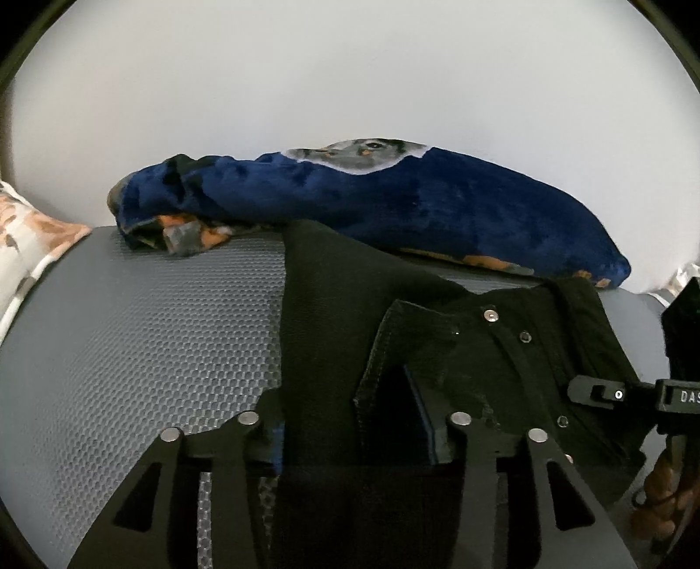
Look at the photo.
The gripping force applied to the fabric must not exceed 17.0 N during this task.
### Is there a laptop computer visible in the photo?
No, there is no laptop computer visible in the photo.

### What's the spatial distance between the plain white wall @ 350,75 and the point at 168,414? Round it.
Between the plain white wall @ 350,75 and the point at 168,414, the distance is 36cm.

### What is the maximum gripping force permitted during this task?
17.0 N

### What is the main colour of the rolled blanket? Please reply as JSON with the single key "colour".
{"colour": "blue"}

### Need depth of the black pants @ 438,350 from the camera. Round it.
Seen from the camera, the black pants @ 438,350 lie at a depth of 14cm.

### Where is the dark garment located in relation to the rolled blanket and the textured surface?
The dark garment is in front of the rolled blanket, above the textured surface.

